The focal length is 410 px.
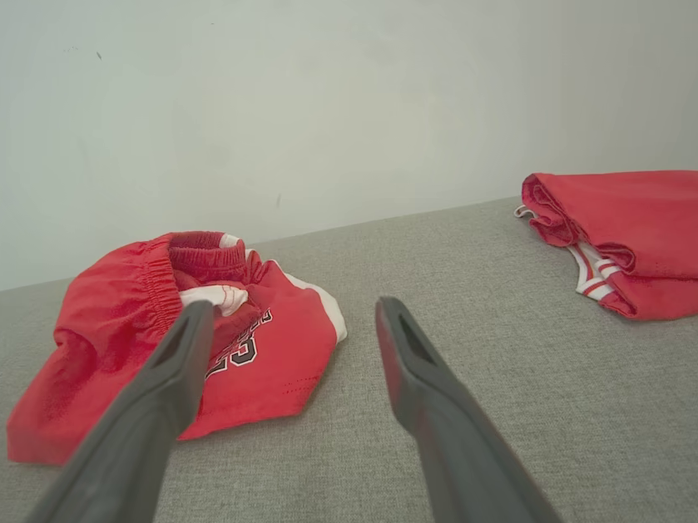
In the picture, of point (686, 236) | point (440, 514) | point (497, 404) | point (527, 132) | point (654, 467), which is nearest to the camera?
point (440, 514)

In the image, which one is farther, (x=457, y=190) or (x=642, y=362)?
(x=457, y=190)

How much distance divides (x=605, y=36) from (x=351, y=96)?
1.007 ft

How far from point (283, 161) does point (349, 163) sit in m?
0.09

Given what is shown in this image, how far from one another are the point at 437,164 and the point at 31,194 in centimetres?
62.4

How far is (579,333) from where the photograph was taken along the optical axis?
24.0 cm

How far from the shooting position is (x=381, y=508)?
16.7cm

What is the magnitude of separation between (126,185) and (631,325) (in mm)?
633

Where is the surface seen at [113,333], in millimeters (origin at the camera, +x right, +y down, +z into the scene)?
(-132, 40, 216)

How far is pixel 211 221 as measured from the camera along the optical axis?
622 millimetres

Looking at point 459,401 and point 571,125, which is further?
point 571,125

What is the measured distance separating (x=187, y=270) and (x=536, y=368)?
230 mm

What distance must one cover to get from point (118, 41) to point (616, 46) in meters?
0.62

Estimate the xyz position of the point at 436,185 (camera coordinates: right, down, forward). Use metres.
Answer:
(0.123, -0.106, 0.602)

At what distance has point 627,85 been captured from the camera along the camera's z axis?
0.55 meters

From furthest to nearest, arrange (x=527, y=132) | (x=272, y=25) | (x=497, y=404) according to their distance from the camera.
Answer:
1. (x=527, y=132)
2. (x=272, y=25)
3. (x=497, y=404)

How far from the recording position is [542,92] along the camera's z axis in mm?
553

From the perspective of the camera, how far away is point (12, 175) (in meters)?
0.60

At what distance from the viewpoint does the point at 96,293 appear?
22.6cm

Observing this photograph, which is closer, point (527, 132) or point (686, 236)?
point (686, 236)

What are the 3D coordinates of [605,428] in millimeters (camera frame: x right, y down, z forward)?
(116, 76, 186)

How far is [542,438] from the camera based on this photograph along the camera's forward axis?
0.609 ft

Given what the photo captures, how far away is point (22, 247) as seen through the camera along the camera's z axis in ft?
2.12
